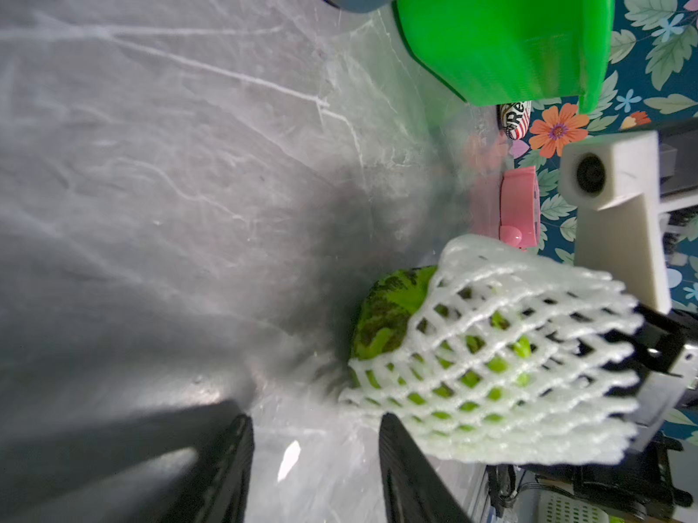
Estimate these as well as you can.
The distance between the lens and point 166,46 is 7.5 cm.
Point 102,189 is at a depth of 6.3 cm.
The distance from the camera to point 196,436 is 7.9 cm.
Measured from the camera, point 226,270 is 8.8 cm away.
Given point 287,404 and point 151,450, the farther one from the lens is point 287,404.
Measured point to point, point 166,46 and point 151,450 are 10.0 cm apart.
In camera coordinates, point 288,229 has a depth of 10.9 cm.
